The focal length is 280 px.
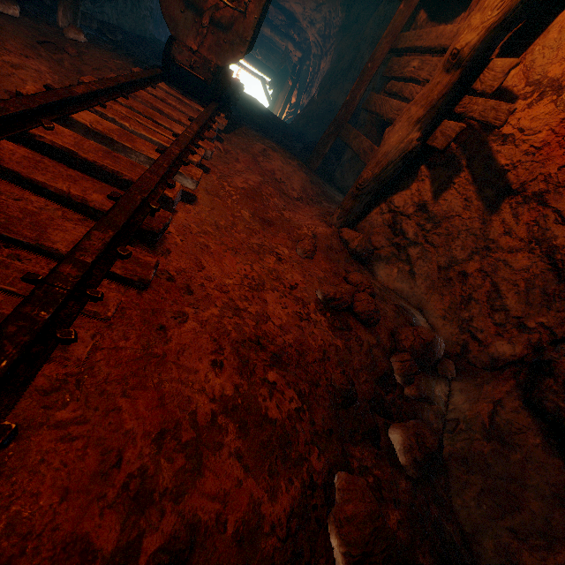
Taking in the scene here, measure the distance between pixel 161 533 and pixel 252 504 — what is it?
31cm

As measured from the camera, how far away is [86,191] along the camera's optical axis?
1.44 m

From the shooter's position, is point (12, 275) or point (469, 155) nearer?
point (12, 275)

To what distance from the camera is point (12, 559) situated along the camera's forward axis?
55 centimetres

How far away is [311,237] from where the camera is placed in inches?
112

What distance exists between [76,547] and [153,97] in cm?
353

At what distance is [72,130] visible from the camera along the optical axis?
1923 millimetres

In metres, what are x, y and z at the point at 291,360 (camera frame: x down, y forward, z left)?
(0.42, 1.52, -0.05)

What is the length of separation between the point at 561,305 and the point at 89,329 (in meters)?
2.59

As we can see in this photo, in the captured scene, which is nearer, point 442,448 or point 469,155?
point 442,448

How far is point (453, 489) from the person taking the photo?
1.59m

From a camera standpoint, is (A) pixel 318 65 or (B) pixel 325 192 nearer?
(B) pixel 325 192

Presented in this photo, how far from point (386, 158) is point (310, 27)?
35.4 ft

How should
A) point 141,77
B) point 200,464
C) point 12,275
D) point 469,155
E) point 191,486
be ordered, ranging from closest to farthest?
point 191,486
point 200,464
point 12,275
point 469,155
point 141,77

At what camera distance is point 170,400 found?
37.7 inches

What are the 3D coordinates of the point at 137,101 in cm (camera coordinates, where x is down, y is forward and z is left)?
(-179, 279, 144)

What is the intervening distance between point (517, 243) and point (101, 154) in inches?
117

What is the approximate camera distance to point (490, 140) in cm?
240

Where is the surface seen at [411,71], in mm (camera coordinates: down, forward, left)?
(-2595, 3482, -1594)

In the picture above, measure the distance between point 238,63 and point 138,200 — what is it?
66.8ft

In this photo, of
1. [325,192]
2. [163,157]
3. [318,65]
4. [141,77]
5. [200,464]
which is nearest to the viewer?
[200,464]

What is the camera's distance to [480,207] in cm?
248

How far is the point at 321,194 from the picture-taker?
15.3ft
